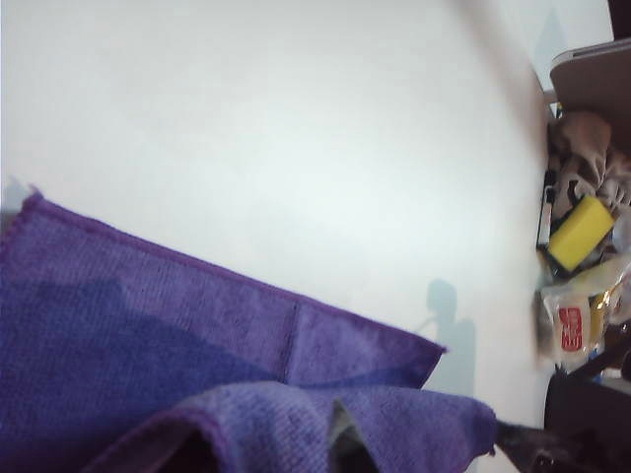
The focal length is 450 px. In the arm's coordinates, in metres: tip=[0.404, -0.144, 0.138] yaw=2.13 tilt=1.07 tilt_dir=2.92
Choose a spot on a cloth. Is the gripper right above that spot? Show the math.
Cloth: pixel (148, 326)
Going straight down, the gripper lands at: (78, 373)
Error right in the image ≈ 0.023 m
Error up in the image ≈ 0.015 m
Image right, in the arm's axes = (cos(yaw), sin(yaw)) = (cos(2.13), sin(2.13)) = (-0.531, 0.848)
Image up, in the arm's axes = (-sin(yaw), cos(yaw)) = (-0.848, -0.531)
Move = error right × image right + error up × image up = 0.023 × (-0.531, 0.848) + 0.015 × (-0.848, -0.531) = (-0.025, 0.012) m
Target = tip + move = (0.404, -0.144) + (-0.025, 0.012) = (0.379, -0.132) m
Distance to move = √((-0.025)² + 0.012²) = 0.028 m
Lined up (within 0.02 m)? 0.028 ≥ 0.02, so no
